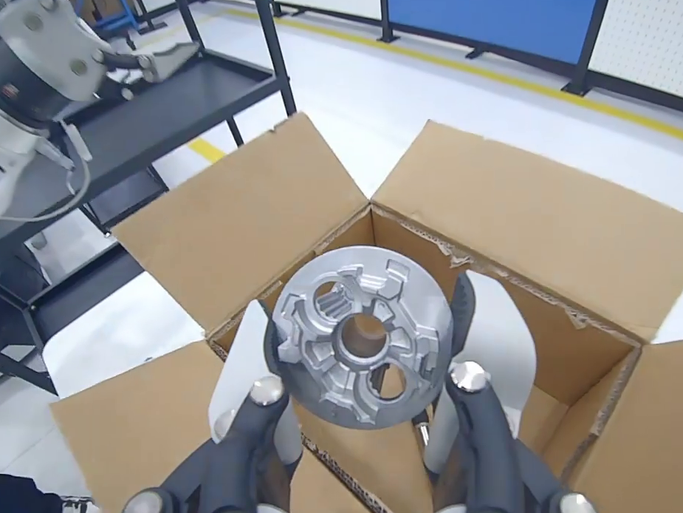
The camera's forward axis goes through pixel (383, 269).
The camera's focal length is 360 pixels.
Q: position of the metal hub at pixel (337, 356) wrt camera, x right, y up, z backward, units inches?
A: (-0.5, -0.8, -4.3)
